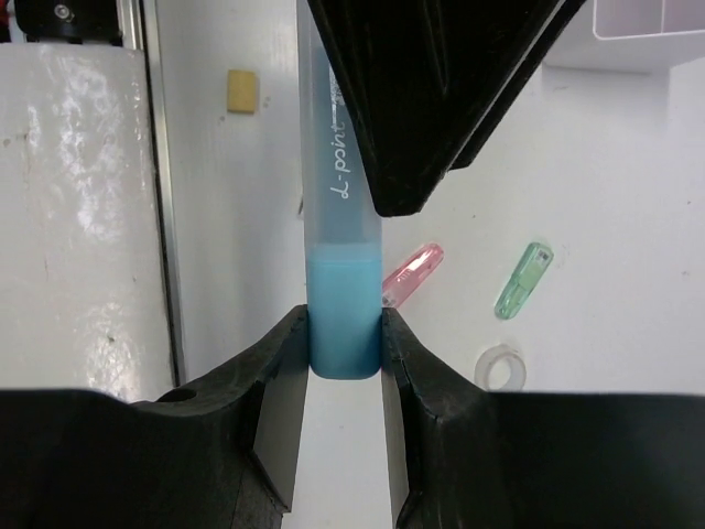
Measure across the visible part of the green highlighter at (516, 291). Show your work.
Real size ≈ 8.6 cm
Endpoints: (501, 317), (544, 245)
Apparent size = √((544 - 501)² + (317 - 245)²) = 84 px
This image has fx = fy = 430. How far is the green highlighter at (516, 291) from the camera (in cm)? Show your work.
Depth = focal length · real size / apparent size = 430 · 8.6 / 84 = 44.0 cm
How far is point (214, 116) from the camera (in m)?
0.365
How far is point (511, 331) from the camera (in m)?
0.453
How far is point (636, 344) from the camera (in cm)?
49.3
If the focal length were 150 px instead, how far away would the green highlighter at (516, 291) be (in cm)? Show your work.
Depth = focal length · real size / apparent size = 150 · 8.6 / 84 = 15.4 cm
